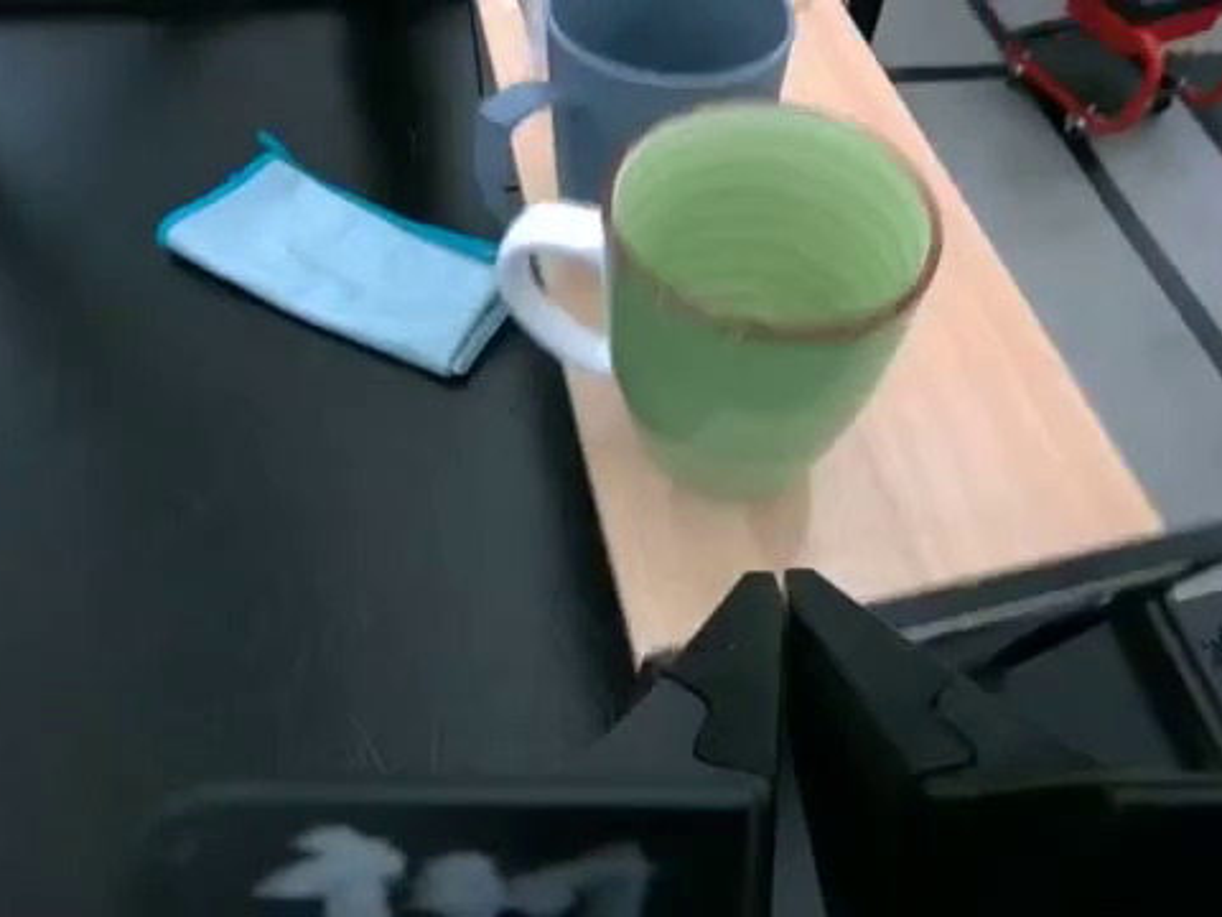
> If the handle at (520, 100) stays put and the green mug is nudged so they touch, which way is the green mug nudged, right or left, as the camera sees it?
left
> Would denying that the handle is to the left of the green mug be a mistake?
yes
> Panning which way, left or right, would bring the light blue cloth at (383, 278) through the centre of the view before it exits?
left
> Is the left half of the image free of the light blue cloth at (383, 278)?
no
